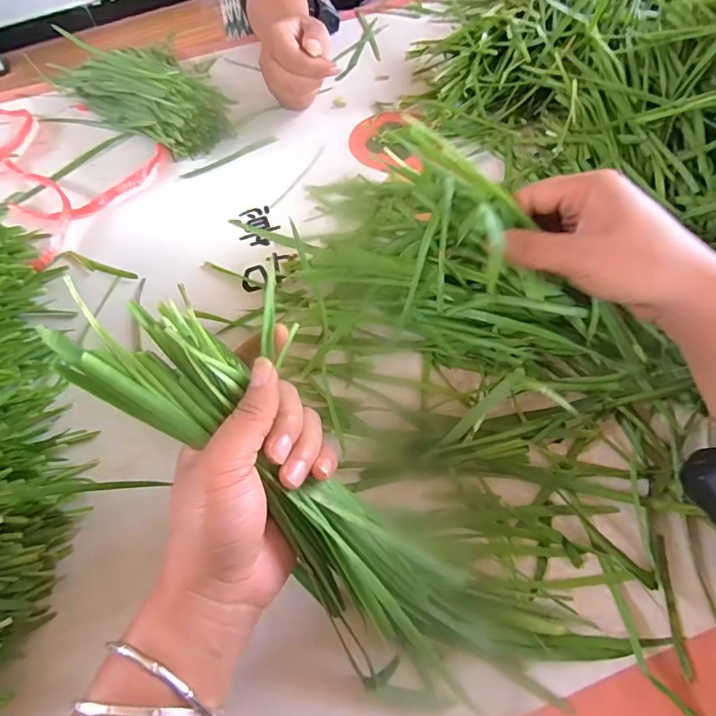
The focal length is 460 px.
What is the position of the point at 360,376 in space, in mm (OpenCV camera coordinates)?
(2, 13, 333)

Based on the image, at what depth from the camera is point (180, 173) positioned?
46.8cm

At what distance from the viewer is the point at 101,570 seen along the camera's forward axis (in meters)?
0.281

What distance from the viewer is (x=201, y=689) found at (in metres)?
0.197

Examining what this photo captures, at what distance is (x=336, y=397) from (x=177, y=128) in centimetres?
33.0

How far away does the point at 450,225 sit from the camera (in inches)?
11.06

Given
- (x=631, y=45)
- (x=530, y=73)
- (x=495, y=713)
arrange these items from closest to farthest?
(x=495, y=713) < (x=631, y=45) < (x=530, y=73)

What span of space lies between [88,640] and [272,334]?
0.205 meters

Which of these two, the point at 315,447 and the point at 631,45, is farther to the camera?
the point at 631,45

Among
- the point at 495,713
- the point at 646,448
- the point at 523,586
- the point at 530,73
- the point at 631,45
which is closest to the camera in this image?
the point at 495,713

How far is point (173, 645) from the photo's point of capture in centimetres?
19.7

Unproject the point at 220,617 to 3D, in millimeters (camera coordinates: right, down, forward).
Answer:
(-60, 115, 204)

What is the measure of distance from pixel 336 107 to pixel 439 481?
423mm

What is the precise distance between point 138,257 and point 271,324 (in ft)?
0.759

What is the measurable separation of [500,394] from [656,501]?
106 millimetres

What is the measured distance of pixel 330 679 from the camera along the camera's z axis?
0.248 meters

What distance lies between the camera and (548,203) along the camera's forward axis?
0.907 ft

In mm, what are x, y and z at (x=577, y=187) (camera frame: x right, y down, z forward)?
(126, -97, 265)

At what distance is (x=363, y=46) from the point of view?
0.574 meters

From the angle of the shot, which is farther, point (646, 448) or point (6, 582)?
point (646, 448)

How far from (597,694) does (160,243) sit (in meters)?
0.444

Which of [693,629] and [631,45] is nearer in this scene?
[693,629]

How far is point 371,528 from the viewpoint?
0.246m
